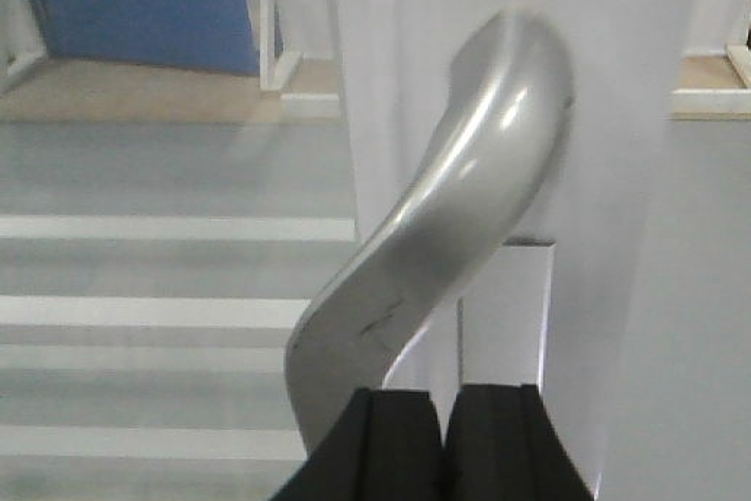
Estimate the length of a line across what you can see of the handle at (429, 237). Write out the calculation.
Actual size ≈ 12.4 cm
Endpoints: (305, 445), (553, 30)
Size in the image = √((553 − 305)² + (445 − 30)²) = 483 px
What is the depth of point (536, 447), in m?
0.097
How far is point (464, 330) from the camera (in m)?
0.236
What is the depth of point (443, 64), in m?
0.180
